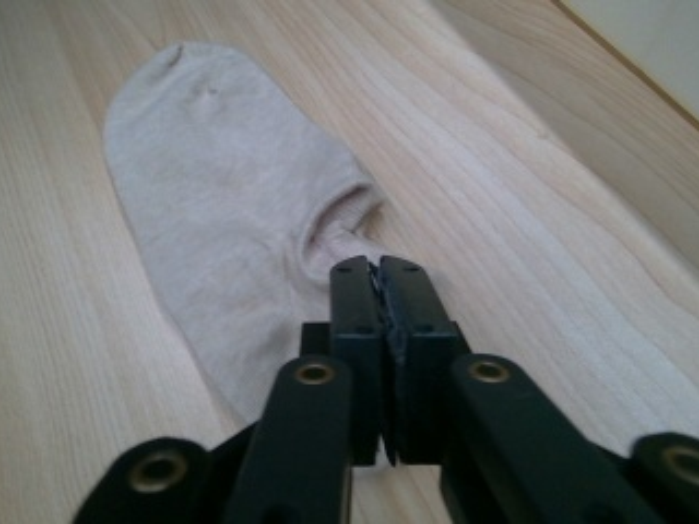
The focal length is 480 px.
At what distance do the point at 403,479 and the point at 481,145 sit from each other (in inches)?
4.78

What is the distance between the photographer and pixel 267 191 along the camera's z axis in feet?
0.604

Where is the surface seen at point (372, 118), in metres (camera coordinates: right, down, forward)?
(0.009, -0.058, 0.192)

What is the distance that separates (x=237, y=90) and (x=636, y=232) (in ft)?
0.535

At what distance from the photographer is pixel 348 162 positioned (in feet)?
0.531

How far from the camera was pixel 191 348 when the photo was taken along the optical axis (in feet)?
0.538

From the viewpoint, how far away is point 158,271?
176mm

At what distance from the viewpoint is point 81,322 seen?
0.564 feet

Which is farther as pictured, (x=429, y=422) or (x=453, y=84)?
(x=453, y=84)

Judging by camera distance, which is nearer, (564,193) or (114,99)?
(564,193)

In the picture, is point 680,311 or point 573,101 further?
point 573,101

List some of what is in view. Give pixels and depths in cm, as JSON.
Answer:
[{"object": "sock", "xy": [221, 219], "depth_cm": 18.2}]

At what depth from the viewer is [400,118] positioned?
0.623 ft

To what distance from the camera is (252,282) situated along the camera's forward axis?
0.559ft

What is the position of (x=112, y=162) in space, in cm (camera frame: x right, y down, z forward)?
(-9.7, -4.1, 19.1)

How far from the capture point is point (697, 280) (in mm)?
155

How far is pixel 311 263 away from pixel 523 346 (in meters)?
0.073

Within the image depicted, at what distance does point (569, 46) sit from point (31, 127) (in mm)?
236
